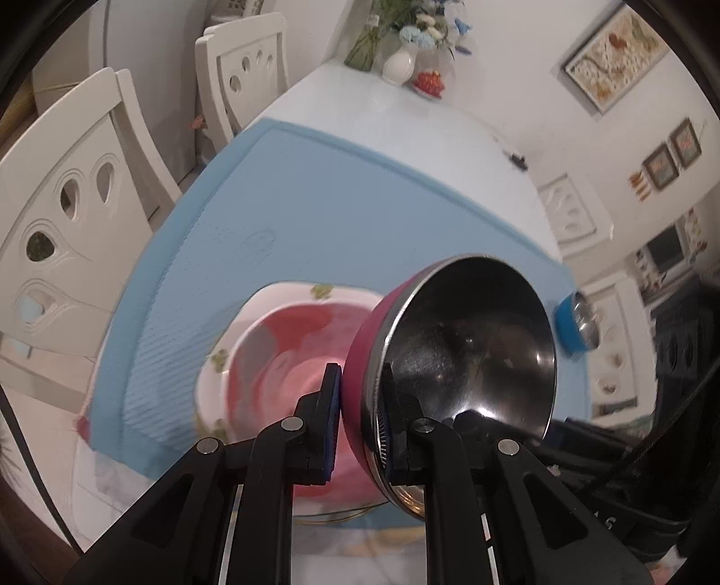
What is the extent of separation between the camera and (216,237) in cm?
25.4

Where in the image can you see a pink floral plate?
[270,342]

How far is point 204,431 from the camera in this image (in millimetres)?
160

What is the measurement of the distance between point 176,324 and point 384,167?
362mm

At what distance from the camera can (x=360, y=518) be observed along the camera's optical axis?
7.67 inches

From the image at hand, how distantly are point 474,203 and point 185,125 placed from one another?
3.878 ft

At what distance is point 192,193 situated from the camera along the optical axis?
262mm

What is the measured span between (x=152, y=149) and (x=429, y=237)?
1.371 ft

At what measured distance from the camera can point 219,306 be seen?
230mm

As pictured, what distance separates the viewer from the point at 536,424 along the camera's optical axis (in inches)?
4.93

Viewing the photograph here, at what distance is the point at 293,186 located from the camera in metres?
0.318

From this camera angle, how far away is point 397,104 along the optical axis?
1.906 feet

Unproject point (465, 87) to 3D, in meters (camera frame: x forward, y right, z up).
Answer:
(0.689, 0.372, 0.734)

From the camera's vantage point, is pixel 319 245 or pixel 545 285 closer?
pixel 319 245

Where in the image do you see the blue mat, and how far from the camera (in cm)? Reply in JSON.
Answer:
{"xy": [315, 216], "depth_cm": 31.1}

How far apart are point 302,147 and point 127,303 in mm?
307

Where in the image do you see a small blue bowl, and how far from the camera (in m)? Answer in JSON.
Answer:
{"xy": [576, 326], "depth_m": 0.357}

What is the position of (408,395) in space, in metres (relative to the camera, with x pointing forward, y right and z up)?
(0.095, 0.019, -0.035)

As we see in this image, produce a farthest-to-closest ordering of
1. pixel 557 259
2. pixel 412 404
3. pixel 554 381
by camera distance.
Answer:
pixel 557 259, pixel 554 381, pixel 412 404

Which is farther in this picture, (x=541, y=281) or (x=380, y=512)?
(x=541, y=281)
